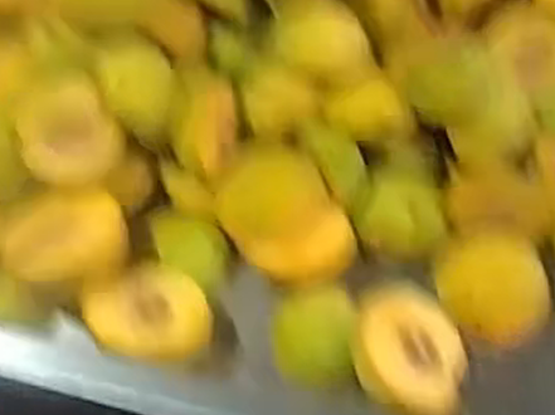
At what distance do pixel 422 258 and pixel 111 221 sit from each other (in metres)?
0.194

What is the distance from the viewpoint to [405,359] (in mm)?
532

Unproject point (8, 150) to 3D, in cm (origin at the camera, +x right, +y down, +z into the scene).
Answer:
(-15.7, -3.3, 54.4)

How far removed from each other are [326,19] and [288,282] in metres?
0.162

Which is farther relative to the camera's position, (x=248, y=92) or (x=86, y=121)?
(x=248, y=92)

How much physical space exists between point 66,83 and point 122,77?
34 millimetres

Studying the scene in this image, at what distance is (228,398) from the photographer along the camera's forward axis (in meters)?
0.552

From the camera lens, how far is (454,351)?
542 millimetres

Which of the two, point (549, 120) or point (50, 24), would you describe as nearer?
point (50, 24)

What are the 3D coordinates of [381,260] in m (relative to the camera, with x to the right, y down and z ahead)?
(0.065, 0.033, 0.603)

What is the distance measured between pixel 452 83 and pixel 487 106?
0.082 ft

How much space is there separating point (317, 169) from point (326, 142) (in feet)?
0.057

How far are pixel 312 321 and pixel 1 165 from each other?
203 mm

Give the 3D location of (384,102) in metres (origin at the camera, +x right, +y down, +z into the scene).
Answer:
(0.067, -0.066, 0.596)

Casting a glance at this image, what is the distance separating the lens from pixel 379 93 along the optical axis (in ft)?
1.954

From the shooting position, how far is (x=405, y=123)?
59.3cm

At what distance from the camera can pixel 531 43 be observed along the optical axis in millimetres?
621

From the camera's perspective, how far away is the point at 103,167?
1.826 feet

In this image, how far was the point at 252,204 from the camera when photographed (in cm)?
58.8

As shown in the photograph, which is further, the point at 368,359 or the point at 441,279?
the point at 441,279

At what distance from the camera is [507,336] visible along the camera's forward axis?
0.581 meters
